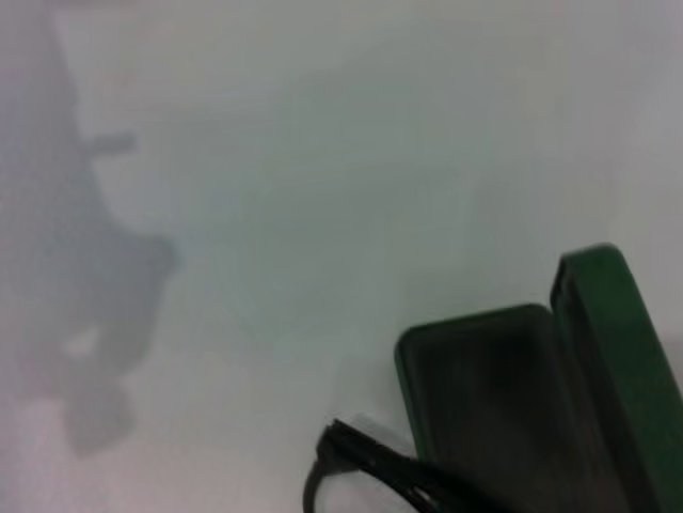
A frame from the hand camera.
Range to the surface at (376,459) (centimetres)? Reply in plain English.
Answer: The z-distance from the camera to the surface at (376,459) is 22.7 centimetres.
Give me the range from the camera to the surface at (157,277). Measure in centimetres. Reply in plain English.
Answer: Along the camera's viewing axis, the surface at (157,277) is 24.4 centimetres out.
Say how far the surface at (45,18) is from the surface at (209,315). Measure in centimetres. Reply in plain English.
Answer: Measured point to point, the surface at (45,18) and the surface at (209,315) are 14.9 centimetres apart.
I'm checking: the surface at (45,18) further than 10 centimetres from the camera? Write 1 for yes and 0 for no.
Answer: 1
